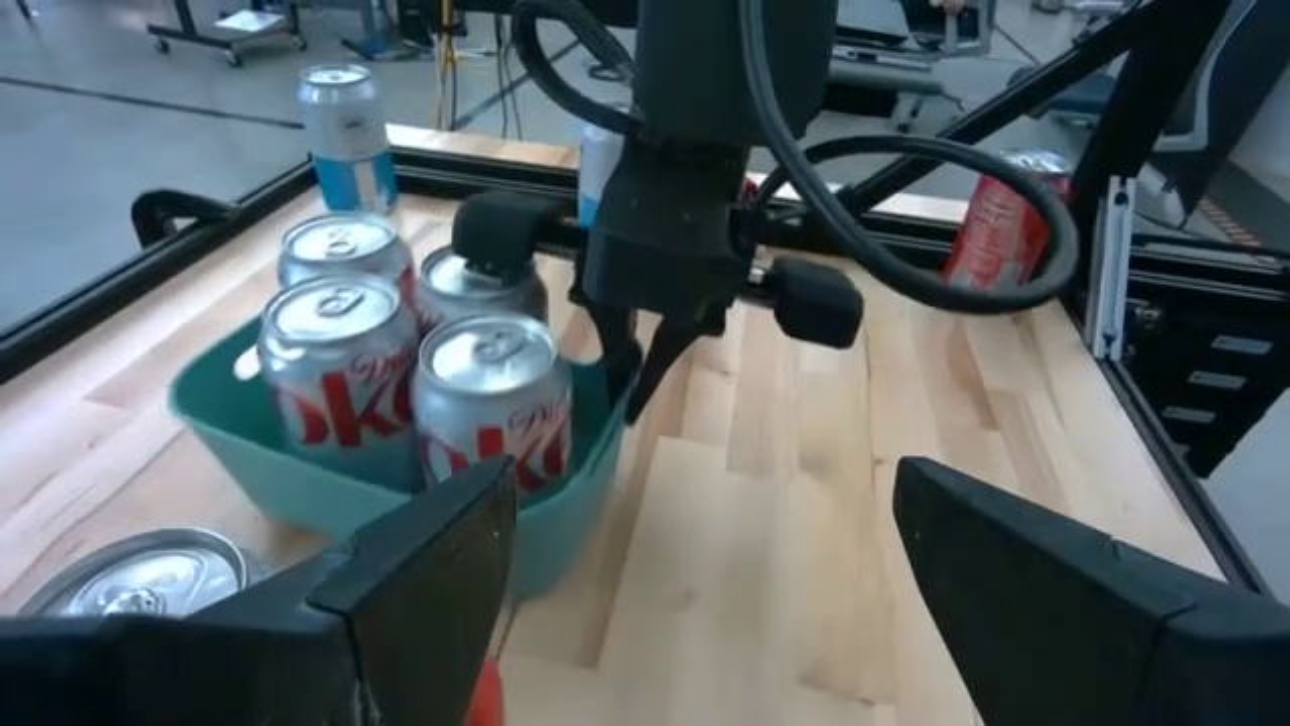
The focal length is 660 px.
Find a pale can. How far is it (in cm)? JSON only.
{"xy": [337, 93], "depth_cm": 53.9}
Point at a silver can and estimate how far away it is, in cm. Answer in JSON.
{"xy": [168, 571], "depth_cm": 17.7}
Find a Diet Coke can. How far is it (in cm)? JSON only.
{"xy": [337, 333], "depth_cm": 25.2}
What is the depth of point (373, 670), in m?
0.06
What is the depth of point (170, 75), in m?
3.68
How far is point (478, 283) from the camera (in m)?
0.30
